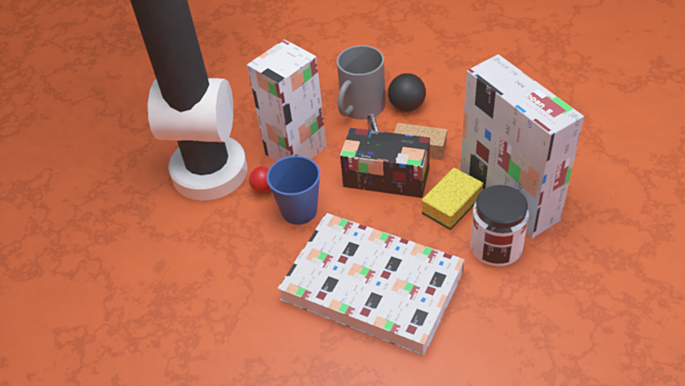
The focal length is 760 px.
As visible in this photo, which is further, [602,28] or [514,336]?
[602,28]

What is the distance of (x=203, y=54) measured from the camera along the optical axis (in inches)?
58.67

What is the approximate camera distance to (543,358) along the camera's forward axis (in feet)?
3.285

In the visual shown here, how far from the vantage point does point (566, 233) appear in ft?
3.731

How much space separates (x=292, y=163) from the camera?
1173 mm

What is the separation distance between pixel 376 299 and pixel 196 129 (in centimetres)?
36.5

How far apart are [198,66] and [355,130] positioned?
0.273 metres

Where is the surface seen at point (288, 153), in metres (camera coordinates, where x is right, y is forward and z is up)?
(-0.087, 1.228, 0.064)

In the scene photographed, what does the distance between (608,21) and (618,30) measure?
0.108ft

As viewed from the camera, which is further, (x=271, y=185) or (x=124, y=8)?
(x=124, y=8)

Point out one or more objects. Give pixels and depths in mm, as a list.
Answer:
- ball (259, 179): 1203 mm
- book (373, 282): 1064 mm
- box (385, 162): 1162 mm

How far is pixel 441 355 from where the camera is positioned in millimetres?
1015

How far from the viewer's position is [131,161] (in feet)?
4.274

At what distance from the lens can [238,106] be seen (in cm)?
138.0

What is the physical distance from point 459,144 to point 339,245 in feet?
0.998

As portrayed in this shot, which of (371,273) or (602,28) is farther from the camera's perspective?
(602,28)

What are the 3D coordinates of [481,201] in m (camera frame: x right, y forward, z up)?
(0.193, 1.058, -0.011)

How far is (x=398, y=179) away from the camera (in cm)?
118.3
